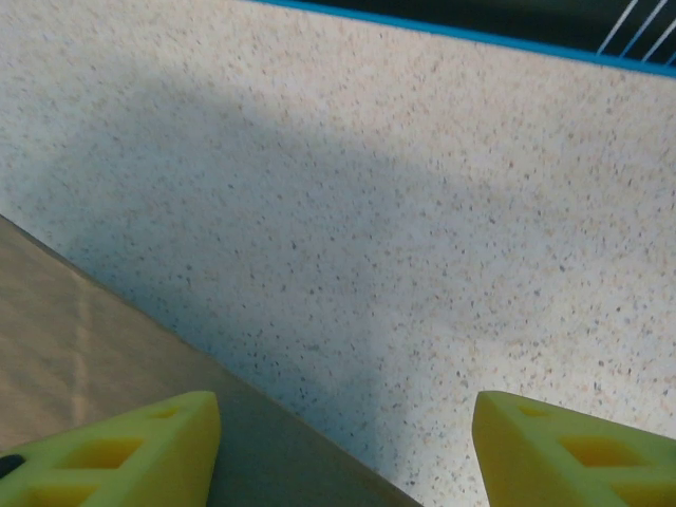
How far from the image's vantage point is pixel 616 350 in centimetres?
27.0

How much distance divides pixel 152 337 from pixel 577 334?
0.27 meters

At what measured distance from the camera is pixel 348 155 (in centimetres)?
32.3

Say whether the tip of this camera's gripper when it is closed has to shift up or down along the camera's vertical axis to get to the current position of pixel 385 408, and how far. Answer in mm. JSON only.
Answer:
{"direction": "down", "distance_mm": 62}

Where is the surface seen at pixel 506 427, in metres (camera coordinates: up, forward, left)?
(-0.031, 0.076, -0.031)

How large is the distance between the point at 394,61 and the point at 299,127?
101mm

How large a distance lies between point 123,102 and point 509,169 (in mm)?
322

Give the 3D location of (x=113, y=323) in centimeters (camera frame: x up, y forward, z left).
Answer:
(-1.7, 10.4, 5.7)

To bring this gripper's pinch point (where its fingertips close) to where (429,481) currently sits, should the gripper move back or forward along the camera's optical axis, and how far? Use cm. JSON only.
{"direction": "forward", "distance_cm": 15.9}

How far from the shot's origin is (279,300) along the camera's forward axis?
0.29 meters

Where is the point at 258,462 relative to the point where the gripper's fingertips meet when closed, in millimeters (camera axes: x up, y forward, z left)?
(-10, -4, 19)

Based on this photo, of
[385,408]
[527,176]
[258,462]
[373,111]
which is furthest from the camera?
[373,111]

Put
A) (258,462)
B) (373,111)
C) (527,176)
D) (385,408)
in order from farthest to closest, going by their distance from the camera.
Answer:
(373,111) > (527,176) > (385,408) > (258,462)

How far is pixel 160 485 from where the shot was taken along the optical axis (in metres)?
0.07

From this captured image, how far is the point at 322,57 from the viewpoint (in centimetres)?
35.3

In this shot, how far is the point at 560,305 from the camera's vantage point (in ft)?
0.92

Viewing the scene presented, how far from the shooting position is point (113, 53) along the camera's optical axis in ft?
1.20

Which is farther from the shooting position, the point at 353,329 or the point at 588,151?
the point at 588,151

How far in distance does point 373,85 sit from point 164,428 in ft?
1.07

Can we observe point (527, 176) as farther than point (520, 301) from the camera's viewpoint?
Yes

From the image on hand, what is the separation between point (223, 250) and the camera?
0.998 ft

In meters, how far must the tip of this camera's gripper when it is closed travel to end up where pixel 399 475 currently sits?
0.19

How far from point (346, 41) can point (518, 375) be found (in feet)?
0.98

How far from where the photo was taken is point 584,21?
333mm

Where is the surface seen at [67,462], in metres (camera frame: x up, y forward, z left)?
(-0.033, 0.065, 0.043)

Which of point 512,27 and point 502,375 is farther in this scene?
point 512,27

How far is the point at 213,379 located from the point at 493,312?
0.745 feet
